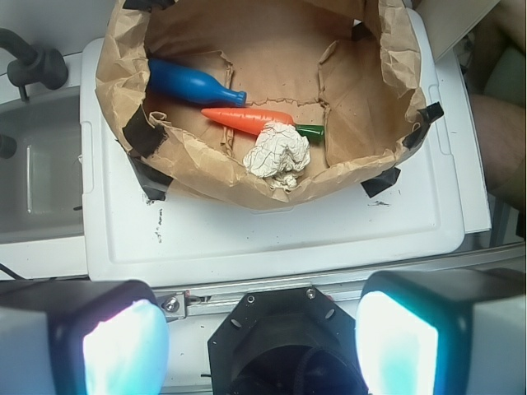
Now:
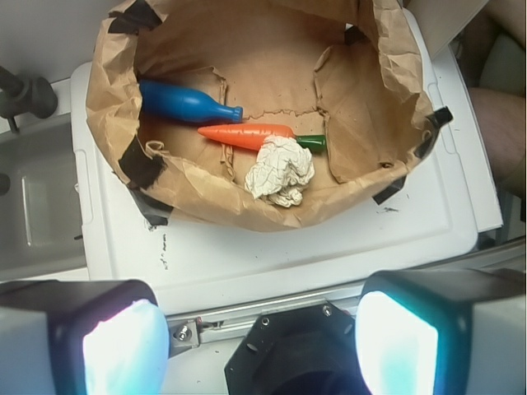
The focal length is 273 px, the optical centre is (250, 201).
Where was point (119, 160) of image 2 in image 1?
[123, 128]
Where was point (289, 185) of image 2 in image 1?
[284, 171]
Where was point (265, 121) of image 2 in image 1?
[267, 108]
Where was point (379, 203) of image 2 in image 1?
[371, 196]
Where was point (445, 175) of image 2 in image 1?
[437, 175]
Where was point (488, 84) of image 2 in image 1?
[492, 93]
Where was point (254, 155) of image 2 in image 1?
[254, 140]
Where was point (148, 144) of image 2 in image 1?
[152, 114]
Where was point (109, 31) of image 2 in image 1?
[124, 7]
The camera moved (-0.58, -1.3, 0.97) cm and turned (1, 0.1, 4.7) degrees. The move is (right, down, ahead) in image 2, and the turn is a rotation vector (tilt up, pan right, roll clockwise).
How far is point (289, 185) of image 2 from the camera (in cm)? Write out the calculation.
Match in image 1: (284, 171)
Lens distortion: small
With the camera's turn undone = (284, 171) rotated by (-1, -0.1, -4.7) degrees = (281, 173)
Parallax in y = 173 - 185 = -12 px
Pixels from centre = 173 - 201 = -28 px
Depth = (focal length × move down - pixels from centre × move ahead) / parallax = (273 × (-1.3) - (-28) × 0.97) / (-12) = (-354.9 - (-27.16)) / (-12) = -327.74 / (-12) = 27.3 cm
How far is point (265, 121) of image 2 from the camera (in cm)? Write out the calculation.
Match in image 1: (267, 108)
Lens distortion: small
With the camera's turn undone = (267, 108) rotated by (-1, -0.1, -4.7) degrees = (259, 112)
Parallax in y = 112 - 121 = -9 px, too small to triangulate
Estimated depth ≈ 29.5 cm
